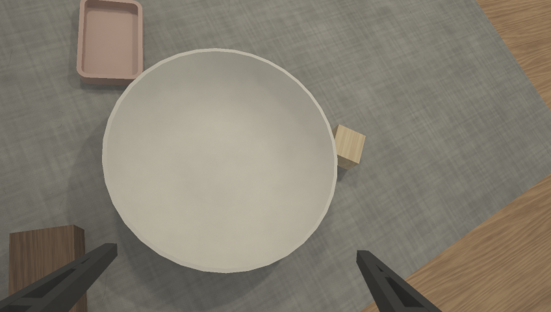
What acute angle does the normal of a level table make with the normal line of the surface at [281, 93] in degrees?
50
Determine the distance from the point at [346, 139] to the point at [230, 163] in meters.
0.112
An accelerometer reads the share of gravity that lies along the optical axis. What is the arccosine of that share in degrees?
24
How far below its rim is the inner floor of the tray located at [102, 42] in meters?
0.008
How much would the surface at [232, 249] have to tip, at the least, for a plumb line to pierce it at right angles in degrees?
43
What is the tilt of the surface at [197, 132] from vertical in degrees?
90
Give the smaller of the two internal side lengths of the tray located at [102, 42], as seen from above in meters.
0.045
